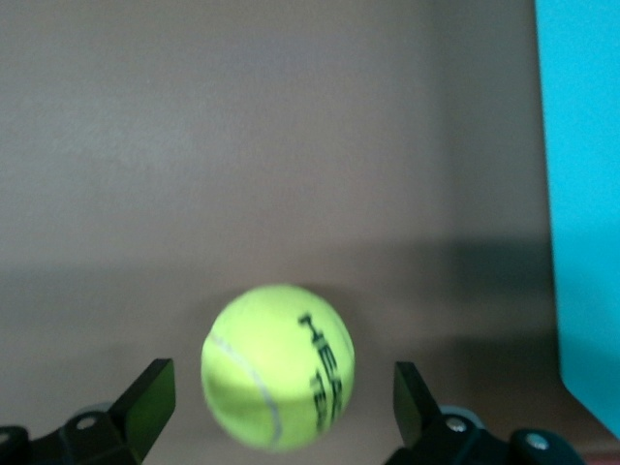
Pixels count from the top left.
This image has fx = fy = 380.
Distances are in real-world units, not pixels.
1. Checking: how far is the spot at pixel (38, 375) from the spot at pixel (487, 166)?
10.3 in.
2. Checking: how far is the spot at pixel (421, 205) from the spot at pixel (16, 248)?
8.4 in.
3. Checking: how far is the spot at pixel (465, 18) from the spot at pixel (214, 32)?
4.9 in.
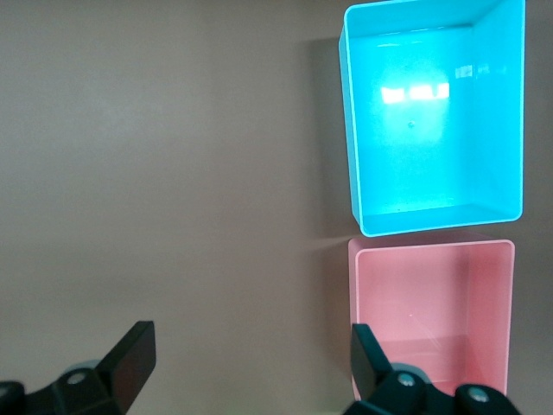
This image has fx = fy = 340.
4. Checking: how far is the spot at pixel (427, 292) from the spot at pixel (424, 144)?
10.6 in.
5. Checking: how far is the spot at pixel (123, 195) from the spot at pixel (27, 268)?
9.0 in.
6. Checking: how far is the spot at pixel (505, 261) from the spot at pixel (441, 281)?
4.6 in.
